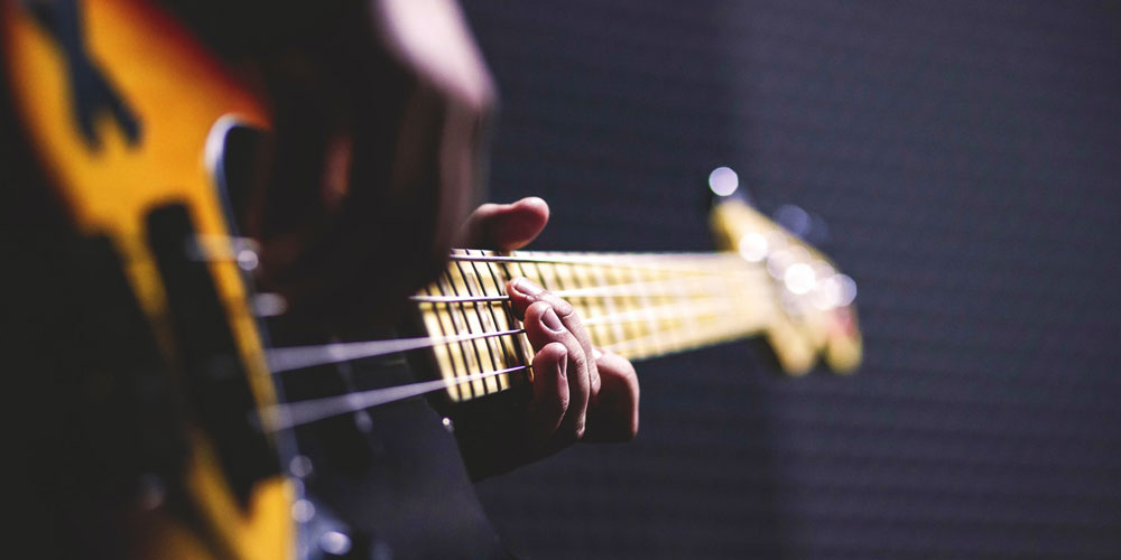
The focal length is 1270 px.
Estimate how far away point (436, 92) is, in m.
0.386
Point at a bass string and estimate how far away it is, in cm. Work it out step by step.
Pixel: (426, 342)
Edges: (268, 362), (739, 315)
Size in pixels = √((739 - 268)² + (362 - 315)²) = 473 px
Physical size ≈ 18.5 cm
Depth = focal length × physical size / size in pixels = 1270 × 18.5 / 473 = 49.7 cm
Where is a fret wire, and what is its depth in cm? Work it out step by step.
Pixel: (472, 345)
Edges: (450, 268), (481, 394)
Size in pixels = √((481 - 450)² + (394 - 268)²) = 130 px
Physical size ≈ 5.8 cm
Depth = focal length × physical size / size in pixels = 1270 × 5.8 / 130 = 56.7 cm
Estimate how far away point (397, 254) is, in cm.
39.9
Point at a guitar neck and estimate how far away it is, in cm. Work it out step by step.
Pixel: (602, 304)
Edges: (424, 320), (774, 290)
Size in pixels = √((774 - 424)² + (320 - 290)²) = 351 px
Physical size ≈ 19.6 cm
Depth = focal length × physical size / size in pixels = 1270 × 19.6 / 351 = 70.9 cm
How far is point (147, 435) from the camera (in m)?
0.389
